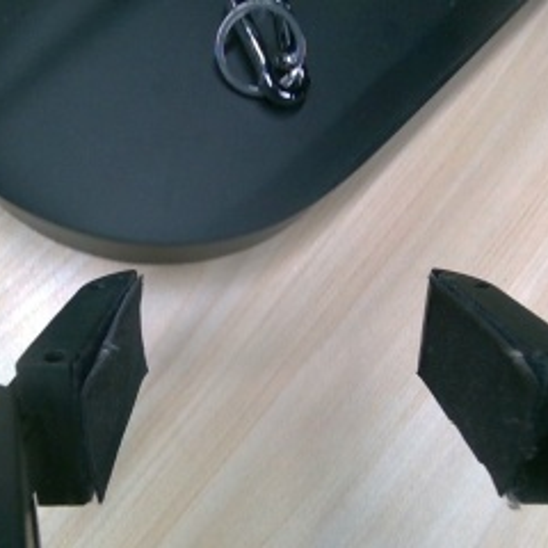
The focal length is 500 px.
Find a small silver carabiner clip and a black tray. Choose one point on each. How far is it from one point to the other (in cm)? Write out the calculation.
Small silver carabiner clip: at (277, 62), depth: about 17.6 cm
Black tray: at (69, 97), depth: about 16.5 cm
Gap in the image plane: about 7.2 cm
Depth gap = 17.6 - 16.5 = 1.1 cm
Straight-line distance = sqrt(gap in the image plane^2 + depth gap^2) = sqrt(7.2^2 + 1.1^2) = 7.3 cm
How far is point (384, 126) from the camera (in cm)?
18.1
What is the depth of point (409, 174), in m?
0.18
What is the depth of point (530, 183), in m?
0.19
